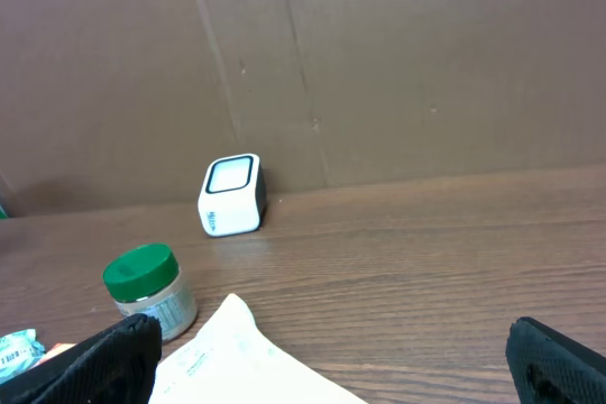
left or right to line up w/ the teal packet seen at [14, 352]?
Left, that's it.
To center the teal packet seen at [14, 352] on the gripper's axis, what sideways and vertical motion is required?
Move 323 millimeters left and 217 millimeters down.
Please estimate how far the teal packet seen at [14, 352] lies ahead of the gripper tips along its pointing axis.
Around 191 millimeters forward.
